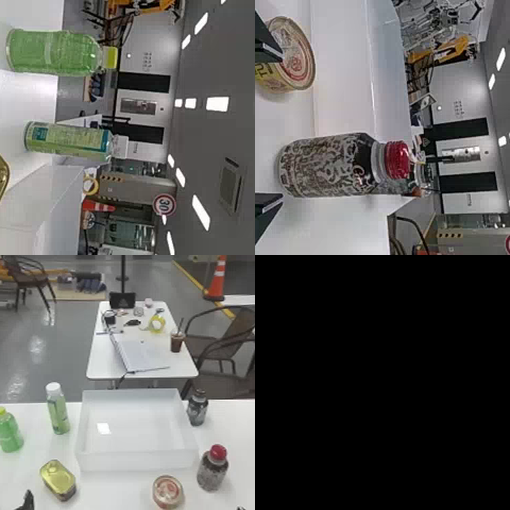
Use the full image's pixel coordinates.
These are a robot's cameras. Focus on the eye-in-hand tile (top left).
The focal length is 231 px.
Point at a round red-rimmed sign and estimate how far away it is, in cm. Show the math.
Position in the image: (165, 204)
Edges: (153, 204), (175, 204)
Size in pixels = 175 - 153 = 22 px
True size ~ 44.4 cm
Distance from the camera = focal length * true size / size in pixels = 231 * 44.4 / 22 = 466.2 cm
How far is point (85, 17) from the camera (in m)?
3.981
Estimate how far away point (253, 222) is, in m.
3.023
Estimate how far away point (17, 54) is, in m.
0.321
